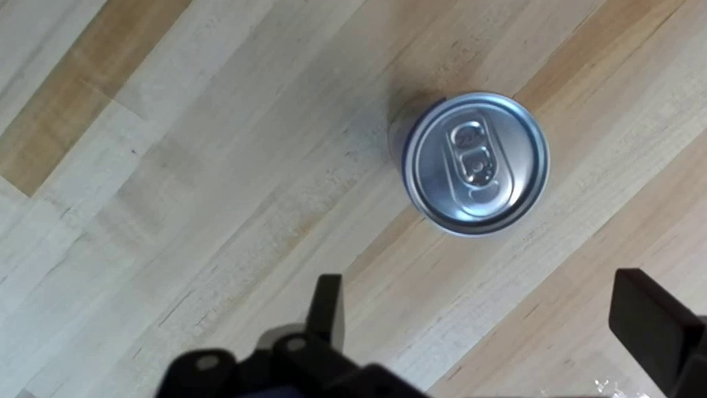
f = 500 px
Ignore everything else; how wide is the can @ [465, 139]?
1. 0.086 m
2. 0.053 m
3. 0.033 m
2
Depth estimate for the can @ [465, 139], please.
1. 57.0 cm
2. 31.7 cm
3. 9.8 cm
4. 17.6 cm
4
